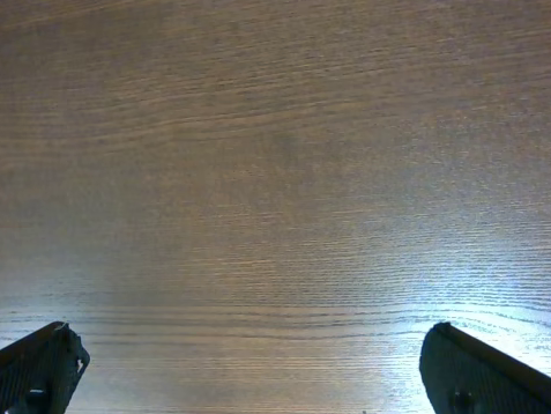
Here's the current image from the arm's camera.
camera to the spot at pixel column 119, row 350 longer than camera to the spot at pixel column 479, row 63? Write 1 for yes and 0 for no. 1
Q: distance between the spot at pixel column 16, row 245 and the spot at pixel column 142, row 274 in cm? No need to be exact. About 12 cm.
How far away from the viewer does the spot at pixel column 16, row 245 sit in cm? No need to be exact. About 32 cm.
